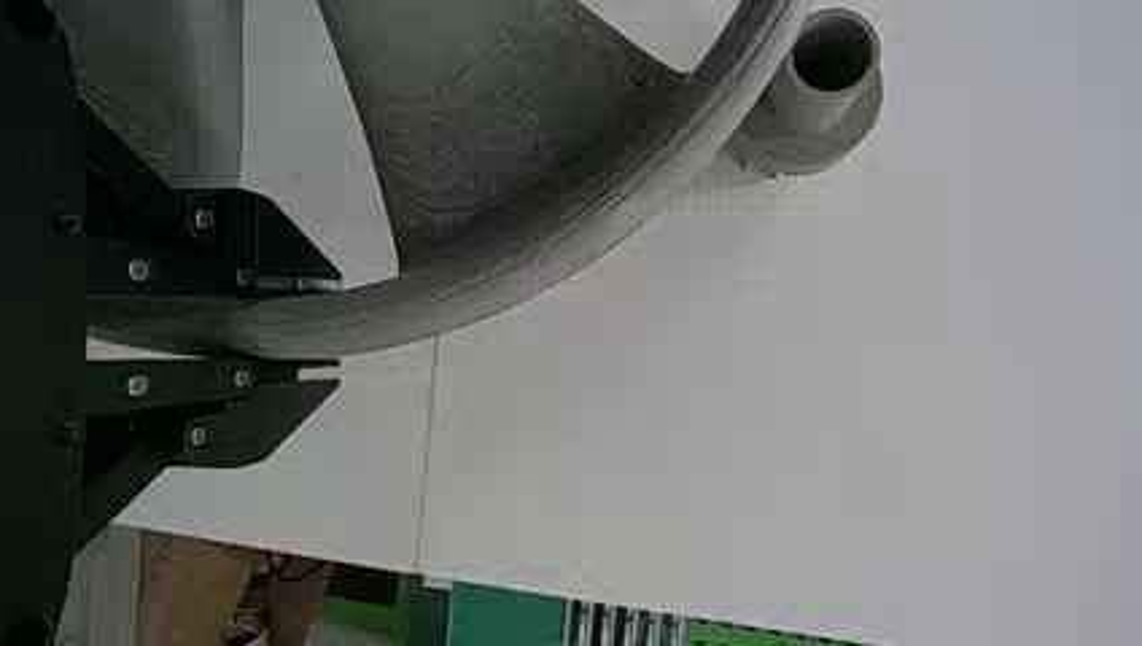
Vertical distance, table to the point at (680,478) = 0 millimeters.
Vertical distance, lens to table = 358 millimeters.
